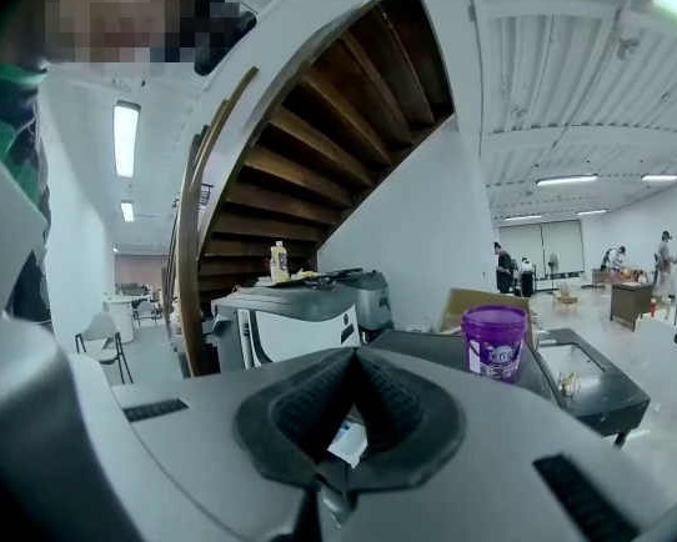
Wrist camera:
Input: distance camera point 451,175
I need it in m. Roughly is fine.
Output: Approximately 1.4 m.
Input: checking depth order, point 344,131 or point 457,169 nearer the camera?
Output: Point 344,131.
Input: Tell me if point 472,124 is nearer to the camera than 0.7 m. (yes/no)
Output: No.
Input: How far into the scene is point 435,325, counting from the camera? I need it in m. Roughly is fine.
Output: Approximately 1.3 m.
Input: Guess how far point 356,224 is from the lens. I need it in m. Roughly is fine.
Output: Approximately 1.9 m.
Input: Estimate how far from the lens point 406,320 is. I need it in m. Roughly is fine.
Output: Approximately 1.7 m.
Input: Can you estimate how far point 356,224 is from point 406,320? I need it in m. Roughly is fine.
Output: Approximately 1.1 m.
